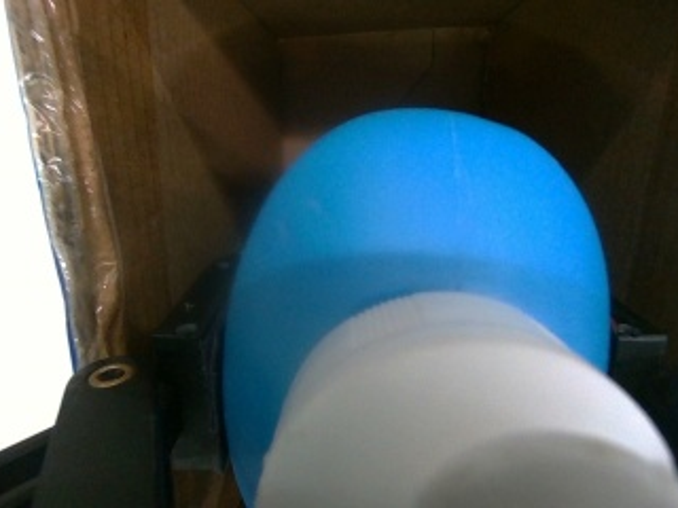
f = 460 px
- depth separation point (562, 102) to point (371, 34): 8.5cm
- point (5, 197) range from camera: 25.0cm
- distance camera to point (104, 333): 6.7cm
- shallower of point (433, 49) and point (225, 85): point (225, 85)
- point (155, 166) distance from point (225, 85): 5.2cm
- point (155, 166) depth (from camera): 8.1cm
